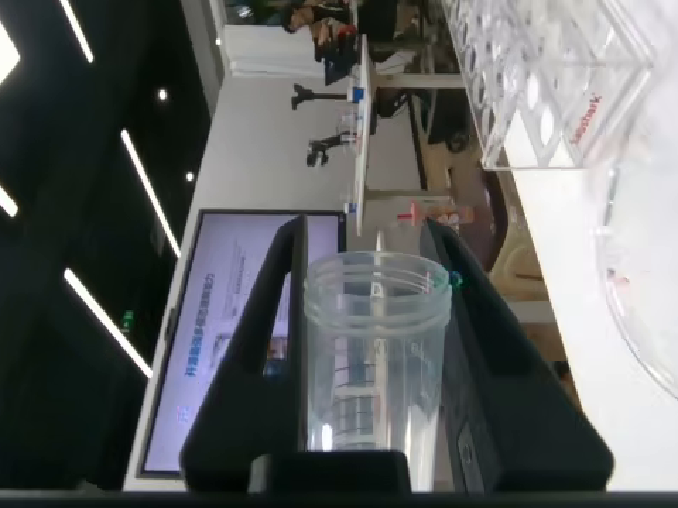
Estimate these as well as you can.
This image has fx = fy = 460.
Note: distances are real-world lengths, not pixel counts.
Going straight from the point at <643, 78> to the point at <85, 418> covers 4.64 m.
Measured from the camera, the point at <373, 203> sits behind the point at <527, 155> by 3.66 m.
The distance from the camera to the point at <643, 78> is 0.26 m.
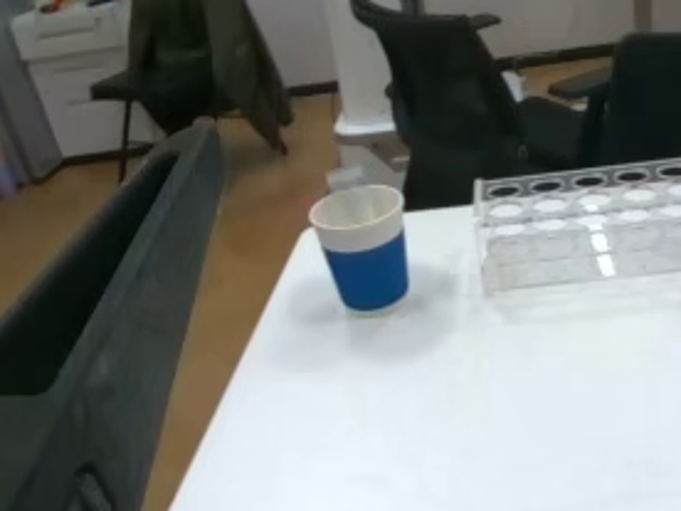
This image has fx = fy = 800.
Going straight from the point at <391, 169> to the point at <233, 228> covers 0.58 m.
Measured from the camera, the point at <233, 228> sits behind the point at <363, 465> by 2.09 m.
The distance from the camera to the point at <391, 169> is 2.35 m.
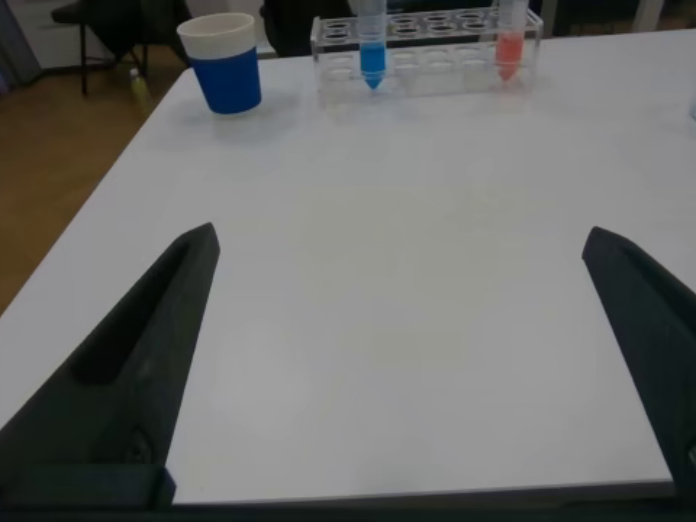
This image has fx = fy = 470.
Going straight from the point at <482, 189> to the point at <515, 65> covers 0.20 m.
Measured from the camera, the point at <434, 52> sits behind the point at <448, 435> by 0.36 m.
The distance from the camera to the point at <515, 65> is 0.49 m.
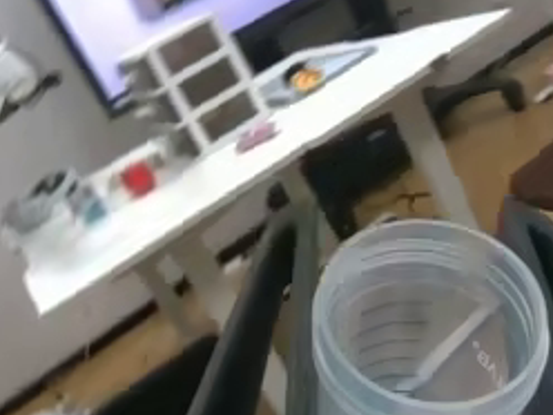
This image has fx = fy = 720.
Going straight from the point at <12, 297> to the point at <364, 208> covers 1.47 m.
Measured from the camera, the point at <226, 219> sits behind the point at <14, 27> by 0.49 m.
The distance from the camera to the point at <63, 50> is 2.88 m.
